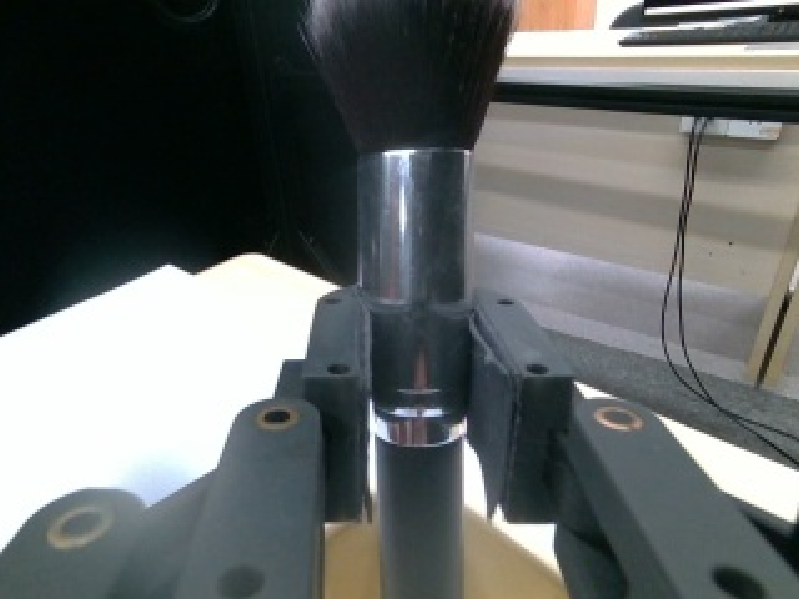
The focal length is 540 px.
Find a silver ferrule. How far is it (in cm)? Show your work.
Pixel: (413, 180)
Edge pixels: (415, 150), (415, 445)
Apparent size = 445 − 150 = 295 px
Physical size ≈ 5.2 cm
Depth = focal length × physical size ÷ apparent size = 540 × 5.2 ÷ 295 = 9.5 cm
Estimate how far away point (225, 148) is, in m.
1.436
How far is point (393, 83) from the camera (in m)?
0.083
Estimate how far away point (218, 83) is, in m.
1.390
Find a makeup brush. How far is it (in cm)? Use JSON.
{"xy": [408, 53], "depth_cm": 8.1}
